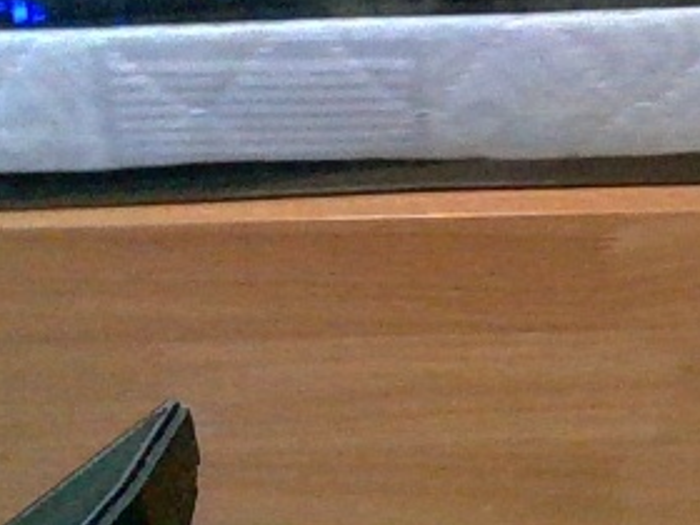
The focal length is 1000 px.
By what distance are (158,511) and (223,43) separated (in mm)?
260

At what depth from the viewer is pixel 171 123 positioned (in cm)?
35.3

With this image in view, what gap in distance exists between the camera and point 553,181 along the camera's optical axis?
0.353 meters

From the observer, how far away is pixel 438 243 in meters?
0.344

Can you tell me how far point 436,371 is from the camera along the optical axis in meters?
0.375

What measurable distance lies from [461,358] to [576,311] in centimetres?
4.7

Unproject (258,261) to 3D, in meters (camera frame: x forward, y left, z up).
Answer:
(0.354, 0.030, 0.001)

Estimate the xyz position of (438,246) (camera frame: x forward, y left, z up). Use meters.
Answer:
(0.345, -0.031, 0.006)

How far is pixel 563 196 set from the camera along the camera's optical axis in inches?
13.54

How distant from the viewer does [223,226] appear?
0.348 m

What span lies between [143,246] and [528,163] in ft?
0.447

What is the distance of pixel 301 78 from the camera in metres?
0.340

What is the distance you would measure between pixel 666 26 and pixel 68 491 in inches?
11.13

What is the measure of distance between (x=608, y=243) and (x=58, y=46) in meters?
0.195

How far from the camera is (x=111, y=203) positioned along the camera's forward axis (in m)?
0.363

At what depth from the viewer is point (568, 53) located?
328 mm

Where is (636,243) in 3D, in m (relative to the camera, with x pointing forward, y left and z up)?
(0.338, -0.100, 0.006)
